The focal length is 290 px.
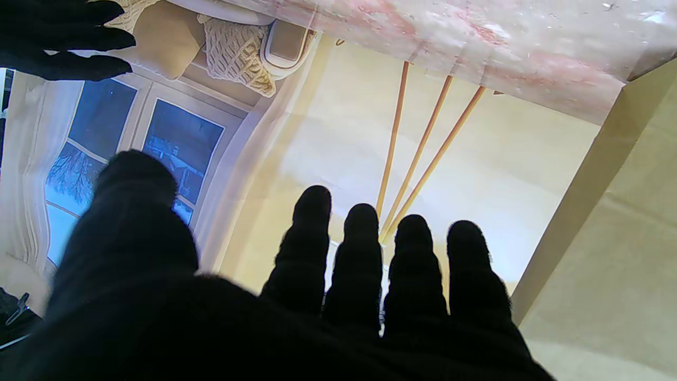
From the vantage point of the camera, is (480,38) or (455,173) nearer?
(480,38)

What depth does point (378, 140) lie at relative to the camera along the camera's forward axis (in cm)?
65.3

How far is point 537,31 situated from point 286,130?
23.14 inches

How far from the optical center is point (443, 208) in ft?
1.999

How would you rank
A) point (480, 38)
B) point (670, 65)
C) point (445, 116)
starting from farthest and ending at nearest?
point (445, 116) → point (480, 38) → point (670, 65)

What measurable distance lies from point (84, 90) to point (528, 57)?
3.513ft

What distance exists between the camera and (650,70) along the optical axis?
0.192m

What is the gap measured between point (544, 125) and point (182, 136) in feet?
2.687

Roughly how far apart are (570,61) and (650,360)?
0.219 metres

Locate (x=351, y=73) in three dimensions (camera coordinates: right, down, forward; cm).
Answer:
(2.5, -25.7, 66.1)

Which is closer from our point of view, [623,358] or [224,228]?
[623,358]

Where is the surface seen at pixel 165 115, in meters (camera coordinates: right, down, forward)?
(-0.473, -0.191, 0.772)

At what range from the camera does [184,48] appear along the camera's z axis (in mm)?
773

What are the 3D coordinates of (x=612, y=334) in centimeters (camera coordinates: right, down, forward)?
(18.8, 10.2, 19.6)

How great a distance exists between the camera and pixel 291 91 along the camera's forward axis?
72.1 cm

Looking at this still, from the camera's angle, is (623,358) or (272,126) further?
(272,126)

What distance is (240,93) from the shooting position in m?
0.745

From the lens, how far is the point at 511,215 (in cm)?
54.6

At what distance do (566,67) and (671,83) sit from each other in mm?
72

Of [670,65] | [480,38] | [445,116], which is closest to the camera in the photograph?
[670,65]

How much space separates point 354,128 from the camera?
671 mm

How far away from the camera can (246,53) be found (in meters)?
0.733

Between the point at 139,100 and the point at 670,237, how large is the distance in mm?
1010
